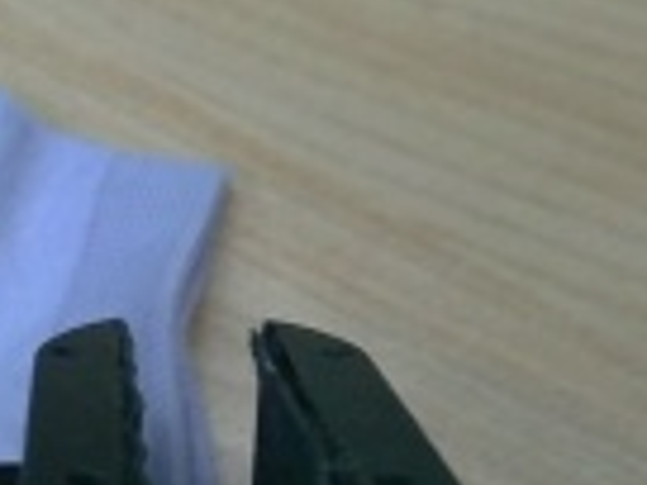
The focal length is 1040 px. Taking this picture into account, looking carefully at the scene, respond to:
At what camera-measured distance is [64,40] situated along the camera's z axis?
0.521ft

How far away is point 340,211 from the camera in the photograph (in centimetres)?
14.5

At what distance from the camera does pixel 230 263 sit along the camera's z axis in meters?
0.138

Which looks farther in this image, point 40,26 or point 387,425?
point 40,26

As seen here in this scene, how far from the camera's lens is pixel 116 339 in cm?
9.5

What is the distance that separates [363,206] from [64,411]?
7.2 cm

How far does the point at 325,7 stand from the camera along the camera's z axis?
0.163m

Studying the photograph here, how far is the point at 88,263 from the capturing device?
126 millimetres

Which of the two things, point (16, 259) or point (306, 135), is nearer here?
point (16, 259)

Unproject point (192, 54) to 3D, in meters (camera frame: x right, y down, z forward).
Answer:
(-0.020, -0.028, 0.158)

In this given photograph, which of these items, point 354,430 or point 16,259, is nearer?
point 354,430

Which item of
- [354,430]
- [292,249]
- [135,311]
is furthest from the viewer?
[292,249]

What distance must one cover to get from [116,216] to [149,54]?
3.6 cm

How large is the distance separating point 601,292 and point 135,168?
0.204 ft

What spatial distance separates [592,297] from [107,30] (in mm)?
80

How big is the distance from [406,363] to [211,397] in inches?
1.17

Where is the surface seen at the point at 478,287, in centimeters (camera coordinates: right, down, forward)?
(1.9, 0.6, 14.0)

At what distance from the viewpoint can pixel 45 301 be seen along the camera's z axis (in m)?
0.121

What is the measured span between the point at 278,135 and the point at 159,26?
0.028 m

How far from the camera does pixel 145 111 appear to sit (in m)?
0.152

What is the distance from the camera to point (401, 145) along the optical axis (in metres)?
0.151

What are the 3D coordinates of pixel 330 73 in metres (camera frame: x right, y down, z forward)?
(0.000, -0.024, 0.157)

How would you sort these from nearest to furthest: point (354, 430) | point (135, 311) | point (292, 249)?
point (354, 430) < point (135, 311) < point (292, 249)
